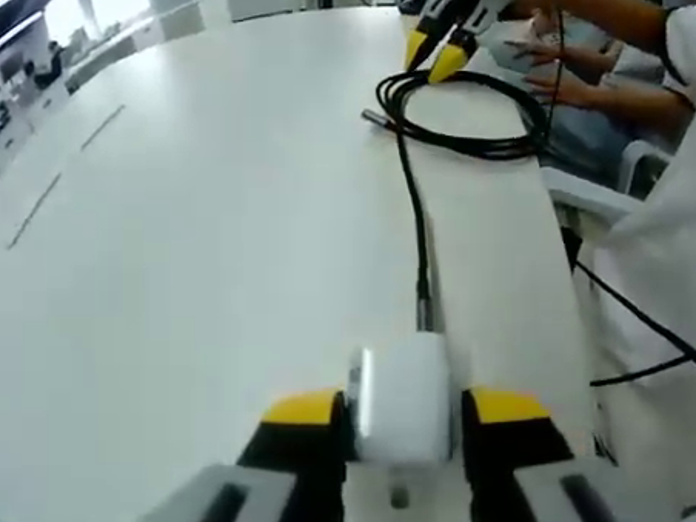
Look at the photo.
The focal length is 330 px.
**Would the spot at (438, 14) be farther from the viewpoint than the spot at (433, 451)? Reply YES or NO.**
YES

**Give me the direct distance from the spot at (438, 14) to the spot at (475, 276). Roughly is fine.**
276 millimeters

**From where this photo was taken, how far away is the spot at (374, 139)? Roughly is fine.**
239 millimeters

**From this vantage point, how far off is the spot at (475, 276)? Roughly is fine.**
161 millimeters

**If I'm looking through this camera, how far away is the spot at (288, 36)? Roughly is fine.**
464 millimeters

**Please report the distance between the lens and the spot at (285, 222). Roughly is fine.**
199 millimeters

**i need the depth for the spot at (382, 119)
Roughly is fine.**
244 millimeters

